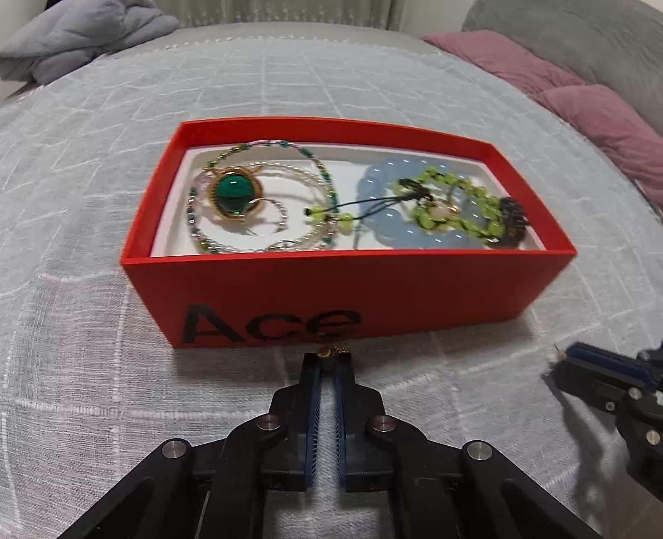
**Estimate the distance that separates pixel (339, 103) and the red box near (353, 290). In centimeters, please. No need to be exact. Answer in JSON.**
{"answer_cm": 26}

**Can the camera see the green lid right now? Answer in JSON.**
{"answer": false}

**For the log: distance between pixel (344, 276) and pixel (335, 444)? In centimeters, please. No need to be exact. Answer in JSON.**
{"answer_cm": 6}

